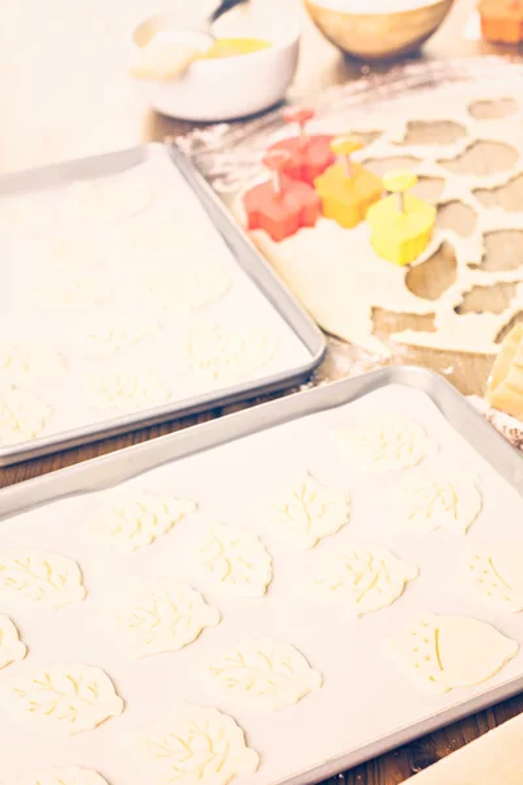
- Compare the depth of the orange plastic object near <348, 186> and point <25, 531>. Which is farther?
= orange plastic object near <348, 186>
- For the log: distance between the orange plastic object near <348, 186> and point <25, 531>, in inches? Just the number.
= 15
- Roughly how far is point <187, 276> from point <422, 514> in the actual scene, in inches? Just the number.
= 11
